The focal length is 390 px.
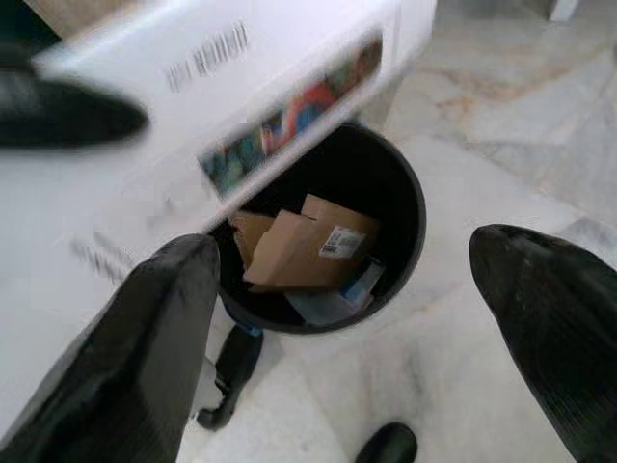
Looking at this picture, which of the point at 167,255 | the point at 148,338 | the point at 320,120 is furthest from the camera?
the point at 320,120

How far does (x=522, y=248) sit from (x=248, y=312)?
43.4cm

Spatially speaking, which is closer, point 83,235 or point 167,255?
point 167,255

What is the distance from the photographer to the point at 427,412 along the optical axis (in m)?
0.648

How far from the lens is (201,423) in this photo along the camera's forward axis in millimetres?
702

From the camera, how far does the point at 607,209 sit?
69.7cm

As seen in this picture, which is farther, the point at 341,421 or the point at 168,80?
the point at 341,421

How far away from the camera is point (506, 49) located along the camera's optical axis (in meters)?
0.850

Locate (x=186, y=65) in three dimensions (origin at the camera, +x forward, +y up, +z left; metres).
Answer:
(0.172, 0.071, 0.053)

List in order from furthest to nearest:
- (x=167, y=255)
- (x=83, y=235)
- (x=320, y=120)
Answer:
(x=320, y=120), (x=83, y=235), (x=167, y=255)

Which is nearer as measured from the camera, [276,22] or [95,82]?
[95,82]

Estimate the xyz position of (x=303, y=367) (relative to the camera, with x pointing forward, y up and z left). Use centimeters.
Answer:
(71.0, -25.4, 0.6)

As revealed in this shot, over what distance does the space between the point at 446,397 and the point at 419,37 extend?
1.880 feet

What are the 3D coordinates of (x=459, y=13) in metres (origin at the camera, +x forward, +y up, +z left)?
(0.881, 0.480, -0.344)

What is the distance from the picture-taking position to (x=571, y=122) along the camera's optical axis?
77.9 centimetres

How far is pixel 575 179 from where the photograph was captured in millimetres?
730

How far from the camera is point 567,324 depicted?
6.7 cm

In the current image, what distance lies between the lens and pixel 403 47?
0.928 feet

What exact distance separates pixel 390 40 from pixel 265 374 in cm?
61.8

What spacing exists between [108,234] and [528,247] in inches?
7.10

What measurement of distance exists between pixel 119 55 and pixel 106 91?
0.048ft

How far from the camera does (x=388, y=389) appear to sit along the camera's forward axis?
67.0cm

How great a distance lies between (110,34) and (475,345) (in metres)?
0.681
